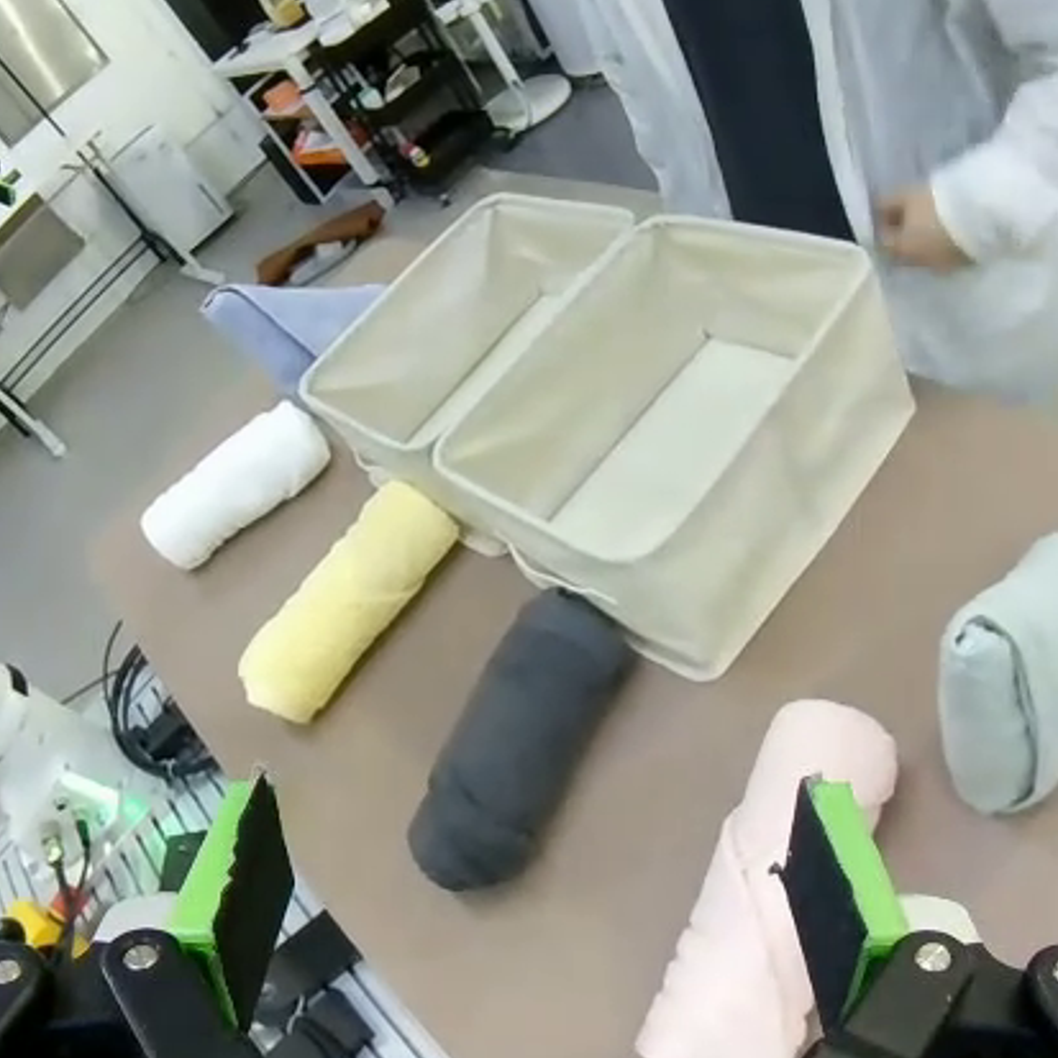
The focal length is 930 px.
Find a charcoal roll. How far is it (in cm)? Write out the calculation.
Position in the image: (516, 739)
Opposite edges: (439, 885), (593, 607)
Apparent span = sqrt((593 - 439)^2 + (885 - 607)^2) = 318 px
Real span: about 20.7 cm
Distance = focal length * real span / apparent span = 930 * 20.7 / 318 = 60.5 cm
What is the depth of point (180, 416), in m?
3.130
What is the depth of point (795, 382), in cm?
53.7
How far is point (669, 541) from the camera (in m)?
0.518
